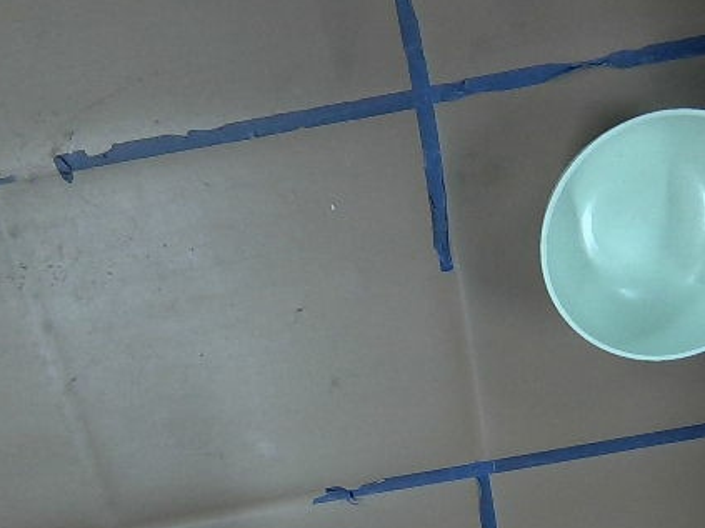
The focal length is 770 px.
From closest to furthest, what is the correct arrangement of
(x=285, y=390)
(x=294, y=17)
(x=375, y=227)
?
1. (x=294, y=17)
2. (x=375, y=227)
3. (x=285, y=390)

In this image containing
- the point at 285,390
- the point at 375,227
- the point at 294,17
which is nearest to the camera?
the point at 294,17

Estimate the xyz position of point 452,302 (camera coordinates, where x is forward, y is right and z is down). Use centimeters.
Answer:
(45.8, 6.0, 2.3)

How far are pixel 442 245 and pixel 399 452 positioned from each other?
5.47 inches

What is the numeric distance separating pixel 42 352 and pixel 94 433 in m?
0.060

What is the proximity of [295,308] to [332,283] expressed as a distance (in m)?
0.027

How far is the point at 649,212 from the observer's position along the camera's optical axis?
43.4 cm

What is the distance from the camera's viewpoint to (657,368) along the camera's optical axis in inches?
18.32

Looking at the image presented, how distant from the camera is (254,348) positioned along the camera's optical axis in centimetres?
47.1

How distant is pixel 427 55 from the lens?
1.376 ft

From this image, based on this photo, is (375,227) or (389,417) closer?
(375,227)

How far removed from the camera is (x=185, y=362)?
475mm

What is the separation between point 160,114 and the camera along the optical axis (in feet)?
1.423

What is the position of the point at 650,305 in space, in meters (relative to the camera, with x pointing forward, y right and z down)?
(0.435, 0.173, 0.024)

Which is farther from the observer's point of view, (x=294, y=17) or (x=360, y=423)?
(x=360, y=423)

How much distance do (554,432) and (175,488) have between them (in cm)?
24.6

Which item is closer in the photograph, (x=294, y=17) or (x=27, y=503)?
(x=294, y=17)

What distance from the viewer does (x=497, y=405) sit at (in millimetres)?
476

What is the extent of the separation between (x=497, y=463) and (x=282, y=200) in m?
0.217

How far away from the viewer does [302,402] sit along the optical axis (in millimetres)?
480

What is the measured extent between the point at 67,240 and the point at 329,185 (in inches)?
5.99

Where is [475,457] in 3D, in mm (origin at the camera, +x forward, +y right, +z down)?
(487, 79, 125)

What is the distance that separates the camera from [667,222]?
43.5 centimetres
